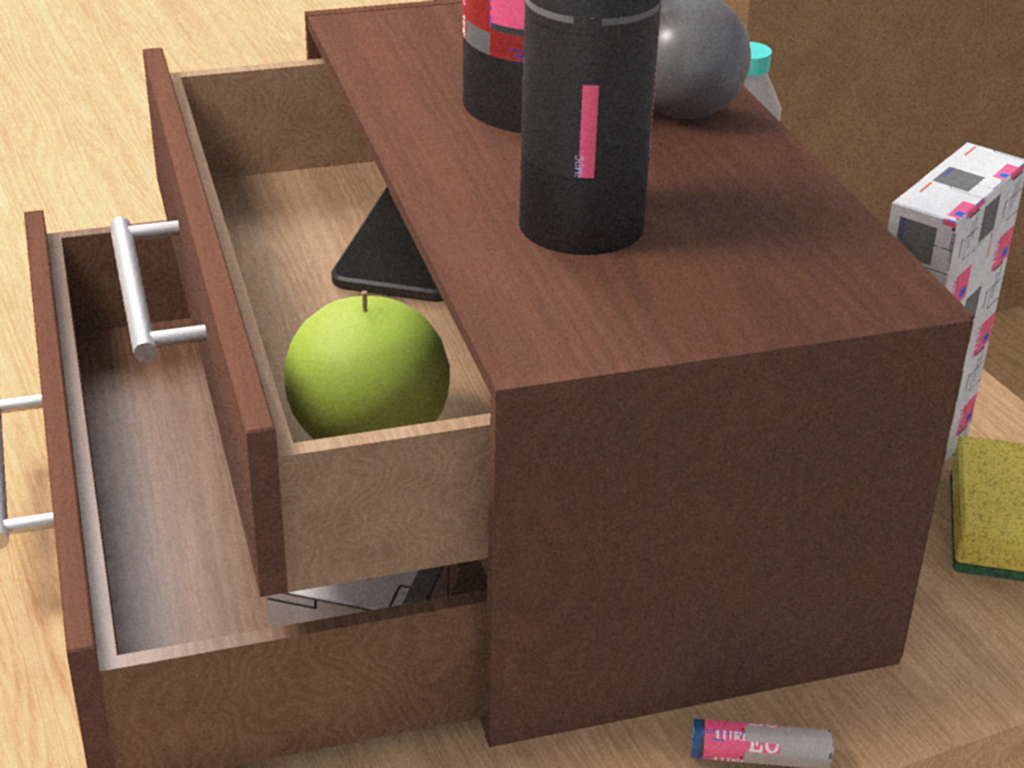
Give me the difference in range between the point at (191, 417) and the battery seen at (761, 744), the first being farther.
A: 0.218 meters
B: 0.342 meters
A
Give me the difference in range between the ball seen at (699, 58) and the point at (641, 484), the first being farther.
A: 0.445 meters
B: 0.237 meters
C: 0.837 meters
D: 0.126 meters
D
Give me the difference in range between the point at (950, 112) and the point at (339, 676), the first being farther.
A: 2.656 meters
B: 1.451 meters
B
